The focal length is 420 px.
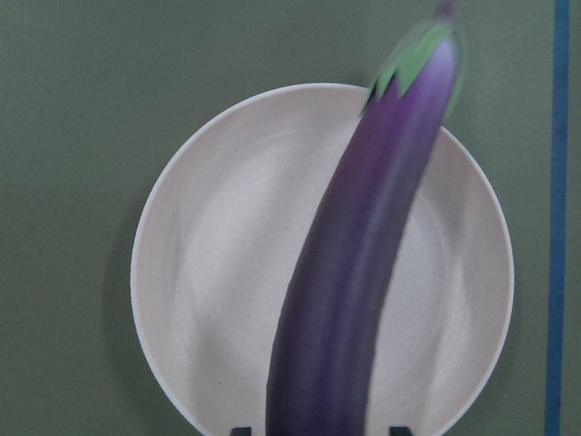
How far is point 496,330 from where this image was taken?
230mm

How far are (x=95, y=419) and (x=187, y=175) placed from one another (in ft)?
0.462

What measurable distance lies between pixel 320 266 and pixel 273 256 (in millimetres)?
33

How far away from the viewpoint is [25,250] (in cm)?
23.1

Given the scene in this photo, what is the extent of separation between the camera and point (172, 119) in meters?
0.245

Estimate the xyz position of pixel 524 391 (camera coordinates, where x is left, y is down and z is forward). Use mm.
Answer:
(-141, 104, 253)

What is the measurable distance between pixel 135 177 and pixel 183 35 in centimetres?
9.0

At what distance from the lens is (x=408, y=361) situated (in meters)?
0.239

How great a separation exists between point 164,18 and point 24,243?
6.00 inches

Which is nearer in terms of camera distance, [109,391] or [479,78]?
[109,391]

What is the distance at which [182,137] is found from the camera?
0.805 feet

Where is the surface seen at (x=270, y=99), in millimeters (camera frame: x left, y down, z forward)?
(11, -67, 233)

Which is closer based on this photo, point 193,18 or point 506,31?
point 193,18

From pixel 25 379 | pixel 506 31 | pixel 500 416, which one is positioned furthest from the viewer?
pixel 506 31

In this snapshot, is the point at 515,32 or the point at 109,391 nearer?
the point at 109,391

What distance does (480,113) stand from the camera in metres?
0.267

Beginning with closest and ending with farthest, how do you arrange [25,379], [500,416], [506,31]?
1. [25,379]
2. [500,416]
3. [506,31]

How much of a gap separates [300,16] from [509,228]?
0.184 meters

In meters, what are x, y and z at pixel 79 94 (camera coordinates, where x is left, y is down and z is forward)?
(0.121, -0.072, 0.241)

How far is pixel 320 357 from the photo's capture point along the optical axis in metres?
0.205

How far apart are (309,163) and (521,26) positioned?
0.173 meters

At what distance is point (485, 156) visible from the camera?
26.4 centimetres

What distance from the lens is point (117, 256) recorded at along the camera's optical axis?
23.6 cm
